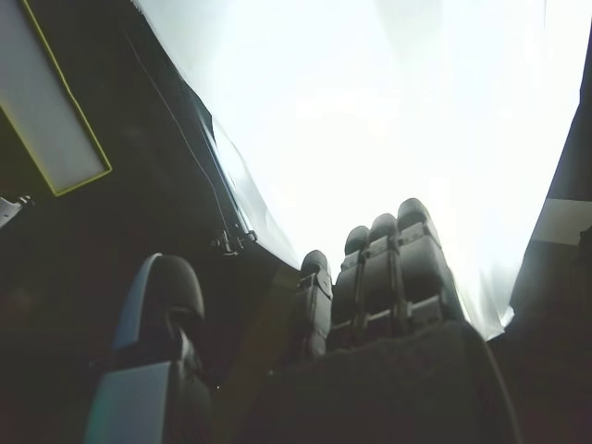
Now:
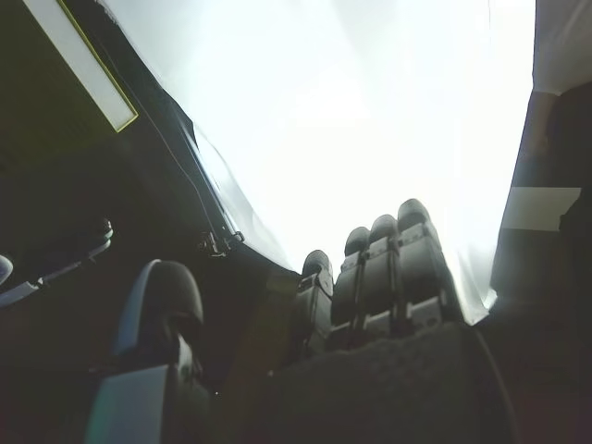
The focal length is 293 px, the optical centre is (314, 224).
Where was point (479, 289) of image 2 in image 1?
[497, 305]
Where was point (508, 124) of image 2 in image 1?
[548, 138]
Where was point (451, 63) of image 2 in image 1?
[495, 70]
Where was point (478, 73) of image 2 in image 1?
[523, 82]
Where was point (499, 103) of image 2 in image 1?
[541, 115]
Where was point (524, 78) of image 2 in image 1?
[572, 90]
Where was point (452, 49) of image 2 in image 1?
[498, 55]
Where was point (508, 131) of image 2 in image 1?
[548, 146]
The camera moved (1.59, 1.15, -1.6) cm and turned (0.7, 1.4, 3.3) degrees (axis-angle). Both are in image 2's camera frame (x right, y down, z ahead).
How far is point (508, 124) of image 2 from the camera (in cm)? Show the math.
In image 1: (548, 138)
Lens distortion: too large to triangulate
Depth ~ 31.5 cm
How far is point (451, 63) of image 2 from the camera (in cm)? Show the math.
In image 1: (495, 70)
Lens distortion: too large to triangulate
Depth ~ 27.8 cm
